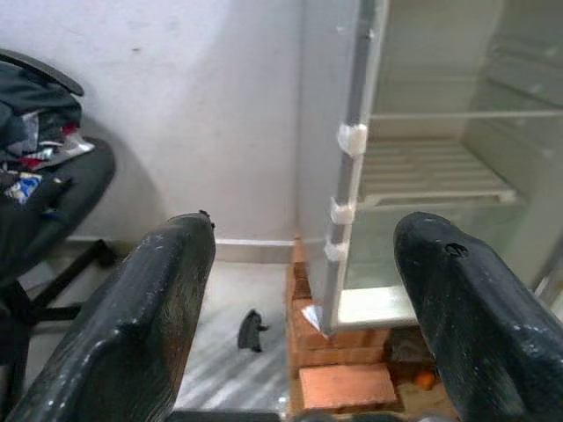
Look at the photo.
Order the spot at pixel (357,405) and the spot at pixel (230,101) by distance to the camera: which is closest? Reply in plain English.
The spot at pixel (357,405), by the look of it.
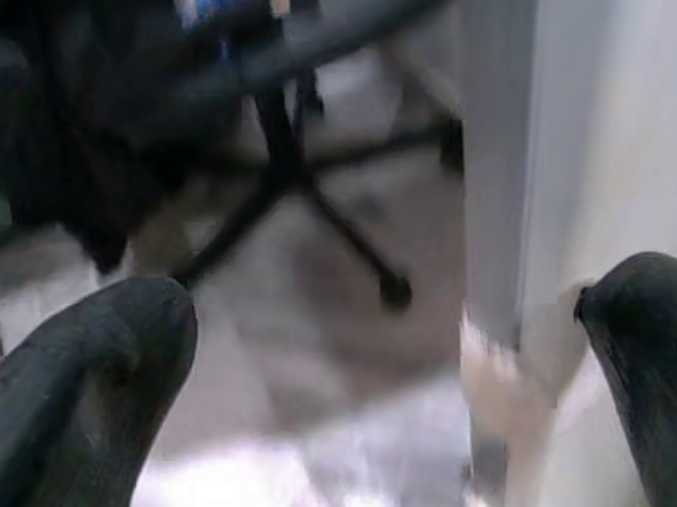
Order the spot at pixel (418,278) and the spot at pixel (112,373) by distance to the camera: which is closest? Reply in plain English.
The spot at pixel (112,373), by the look of it.
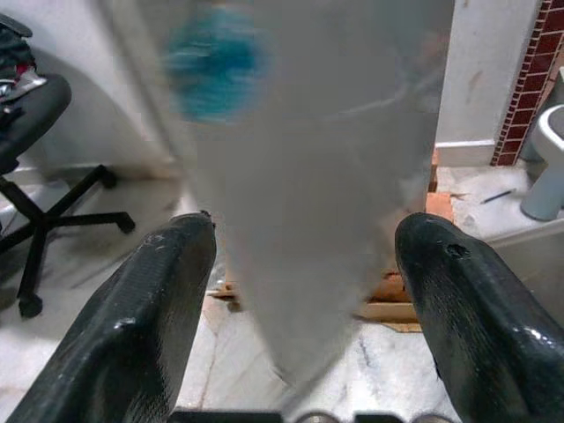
Order the spot at pixel (197,228) and the spot at pixel (525,205) by distance to the camera: which is closest? Reply in plain English.
The spot at pixel (197,228), by the look of it.
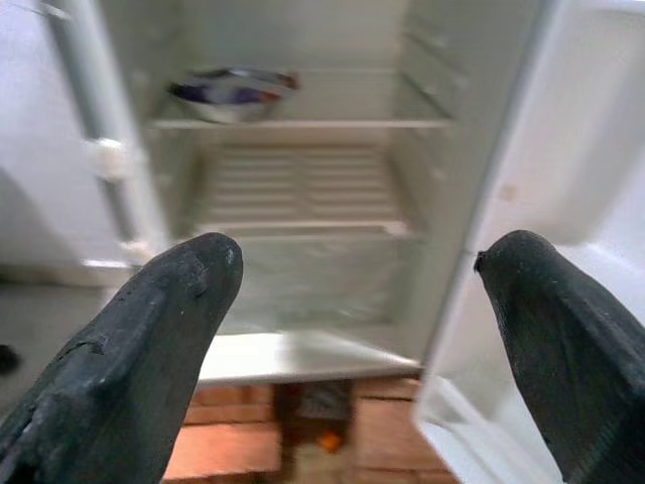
Order the spot at pixel (100,50) and the spot at pixel (408,219) by distance to the camera: which is closest? Reply in plain English.
The spot at pixel (100,50), by the look of it.
